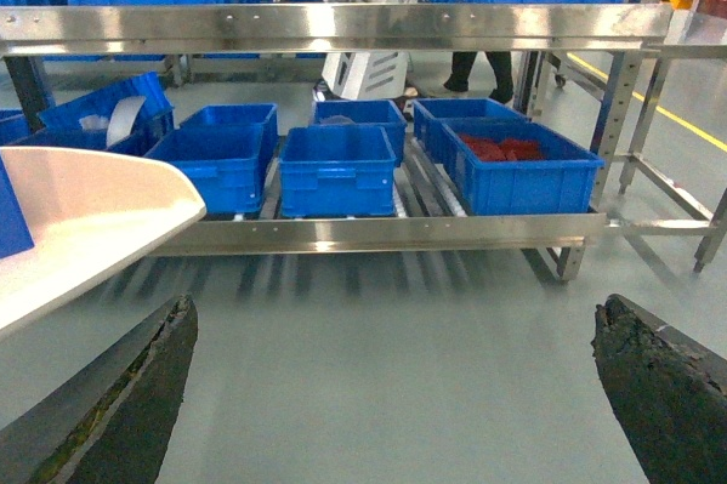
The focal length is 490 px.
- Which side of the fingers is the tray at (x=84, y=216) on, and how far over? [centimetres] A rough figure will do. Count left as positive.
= +17
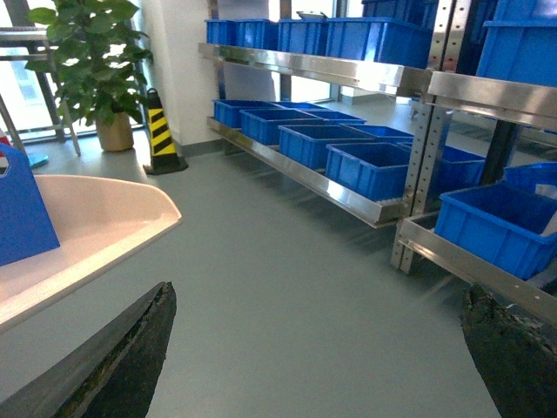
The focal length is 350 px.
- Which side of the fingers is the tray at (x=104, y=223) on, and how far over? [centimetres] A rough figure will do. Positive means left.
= +16
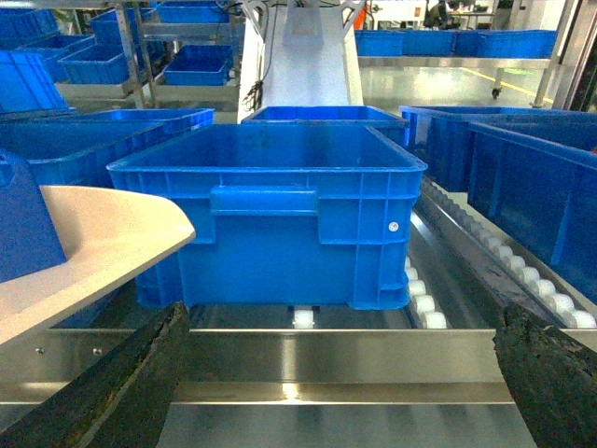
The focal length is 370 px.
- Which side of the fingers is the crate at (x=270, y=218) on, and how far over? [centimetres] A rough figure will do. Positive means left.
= +5
